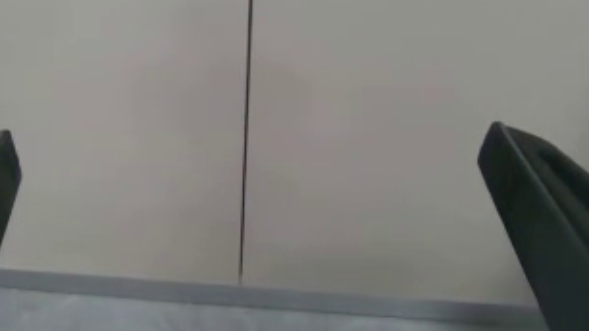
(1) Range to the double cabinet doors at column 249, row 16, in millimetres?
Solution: 543 millimetres
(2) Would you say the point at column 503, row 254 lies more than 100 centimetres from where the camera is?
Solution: No
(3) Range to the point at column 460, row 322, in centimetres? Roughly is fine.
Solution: 90 centimetres
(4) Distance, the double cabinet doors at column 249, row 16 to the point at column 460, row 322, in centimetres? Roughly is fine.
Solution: 56 centimetres
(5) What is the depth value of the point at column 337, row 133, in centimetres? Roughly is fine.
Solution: 62 centimetres
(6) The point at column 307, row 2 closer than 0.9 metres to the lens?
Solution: Yes
